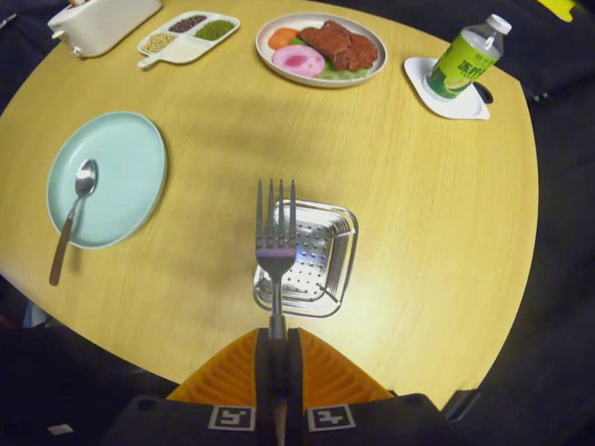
### Can you measure the point at (374, 339) to the white coaster @ (454, 107)? Tell me briefly.
Looks like 394 millimeters.

### What depth would a depth sensor at the camera report for the round wooden table @ (436, 247)? Tell me briefly.
318 millimeters from the camera.

### How far off is the metal cutlery holder @ (322, 256) from whoever took this picture? Tell me briefly.
Roughly 310 millimeters.

